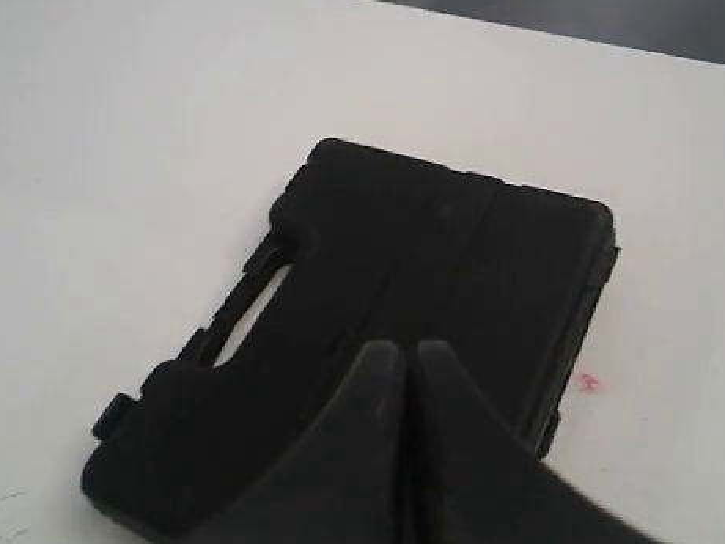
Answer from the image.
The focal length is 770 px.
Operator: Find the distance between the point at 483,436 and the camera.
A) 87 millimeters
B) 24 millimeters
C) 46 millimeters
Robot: A
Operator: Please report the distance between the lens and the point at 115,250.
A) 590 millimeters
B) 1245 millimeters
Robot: A
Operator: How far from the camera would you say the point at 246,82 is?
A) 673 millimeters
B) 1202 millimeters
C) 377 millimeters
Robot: A
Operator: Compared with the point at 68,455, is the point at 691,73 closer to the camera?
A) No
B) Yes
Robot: A
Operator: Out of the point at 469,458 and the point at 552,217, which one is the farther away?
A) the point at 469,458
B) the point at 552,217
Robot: B
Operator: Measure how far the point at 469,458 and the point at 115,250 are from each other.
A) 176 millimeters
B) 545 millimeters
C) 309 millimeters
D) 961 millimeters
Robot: B
